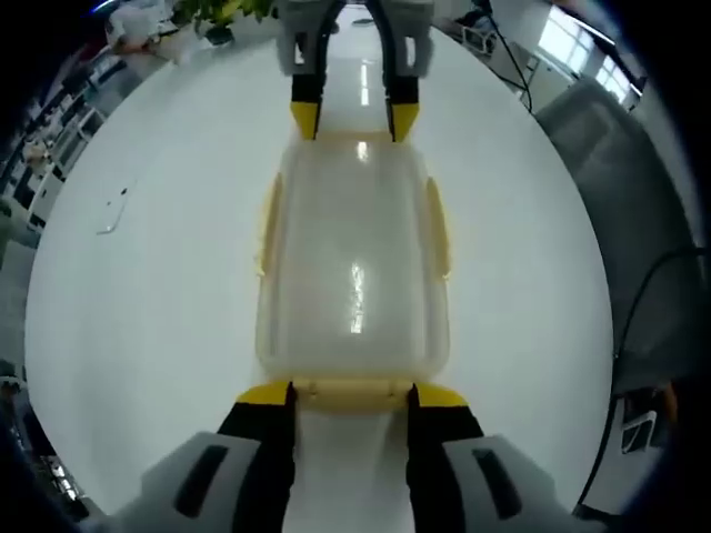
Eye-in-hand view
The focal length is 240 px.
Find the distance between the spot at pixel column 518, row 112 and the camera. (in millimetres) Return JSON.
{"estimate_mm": 227}
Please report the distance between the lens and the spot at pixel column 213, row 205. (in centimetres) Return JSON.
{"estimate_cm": 15.8}
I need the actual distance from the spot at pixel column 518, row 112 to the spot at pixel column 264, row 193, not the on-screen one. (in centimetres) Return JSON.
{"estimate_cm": 38.4}
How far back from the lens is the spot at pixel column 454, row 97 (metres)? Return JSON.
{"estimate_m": 0.219}
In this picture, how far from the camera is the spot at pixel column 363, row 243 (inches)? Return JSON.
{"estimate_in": 5.8}
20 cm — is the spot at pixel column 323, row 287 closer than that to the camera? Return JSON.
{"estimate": true}
